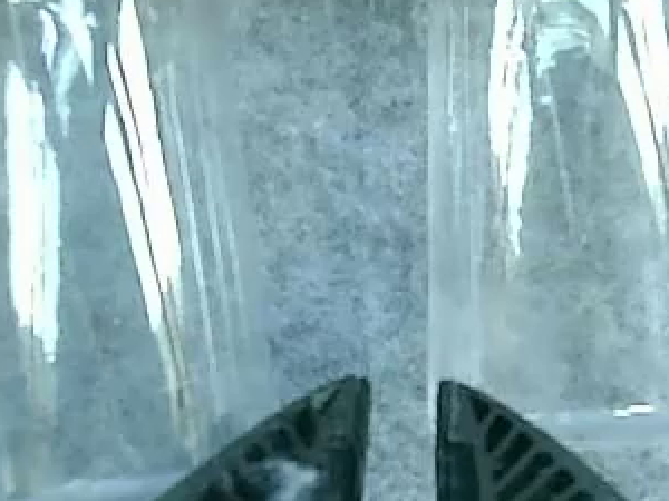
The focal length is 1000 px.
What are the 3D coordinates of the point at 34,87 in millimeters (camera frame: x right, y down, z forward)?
(-41, -23, 146)

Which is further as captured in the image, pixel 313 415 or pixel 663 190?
pixel 663 190

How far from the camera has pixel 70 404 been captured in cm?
14.6

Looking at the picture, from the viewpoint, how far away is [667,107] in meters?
0.162

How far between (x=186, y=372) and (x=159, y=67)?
0.151 feet

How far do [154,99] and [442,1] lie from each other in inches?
1.96

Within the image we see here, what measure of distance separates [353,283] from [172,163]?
0.106 feet

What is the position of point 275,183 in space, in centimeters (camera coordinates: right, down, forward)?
(-0.9, -1.0, 15.7)

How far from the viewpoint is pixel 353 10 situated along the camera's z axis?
16.5 centimetres

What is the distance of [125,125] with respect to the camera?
0.495ft

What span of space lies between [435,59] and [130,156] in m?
0.051

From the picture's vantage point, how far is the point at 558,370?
152mm

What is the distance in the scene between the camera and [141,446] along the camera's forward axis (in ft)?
0.480

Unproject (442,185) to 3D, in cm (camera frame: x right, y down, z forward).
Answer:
(1.7, -1.0, 15.8)

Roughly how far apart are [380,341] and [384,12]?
0.055 meters

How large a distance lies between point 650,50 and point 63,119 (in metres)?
0.094

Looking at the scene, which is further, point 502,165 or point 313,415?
point 502,165

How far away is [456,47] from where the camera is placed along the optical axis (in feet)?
0.537

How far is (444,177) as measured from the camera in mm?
159

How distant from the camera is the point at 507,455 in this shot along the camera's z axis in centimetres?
11.1
